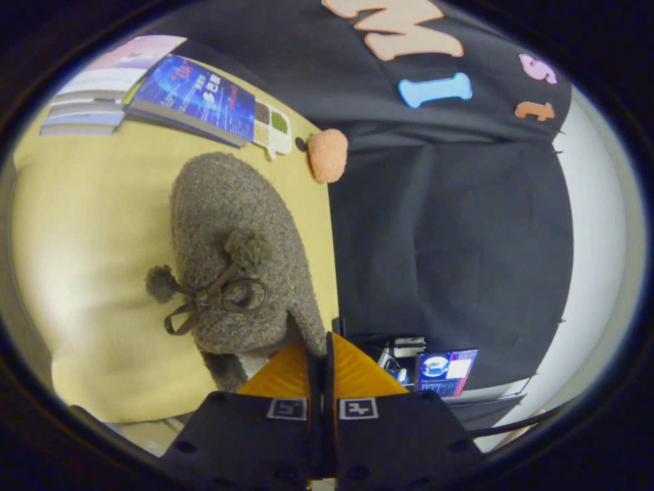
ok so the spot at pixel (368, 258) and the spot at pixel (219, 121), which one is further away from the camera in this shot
the spot at pixel (368, 258)
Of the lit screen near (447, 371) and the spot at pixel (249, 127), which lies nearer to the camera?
the spot at pixel (249, 127)
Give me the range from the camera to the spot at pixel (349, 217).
113.4 cm
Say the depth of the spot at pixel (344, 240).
116.0 cm
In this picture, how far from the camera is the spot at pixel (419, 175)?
99.1 cm
